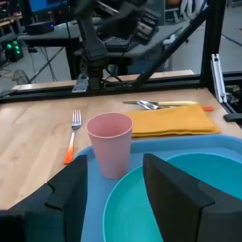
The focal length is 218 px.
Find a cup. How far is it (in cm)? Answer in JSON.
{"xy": [110, 145], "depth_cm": 36.4}
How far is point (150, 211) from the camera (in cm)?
34.4
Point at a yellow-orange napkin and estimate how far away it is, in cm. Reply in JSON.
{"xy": [171, 121], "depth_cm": 54.0}
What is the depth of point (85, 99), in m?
0.769
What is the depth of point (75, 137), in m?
0.573
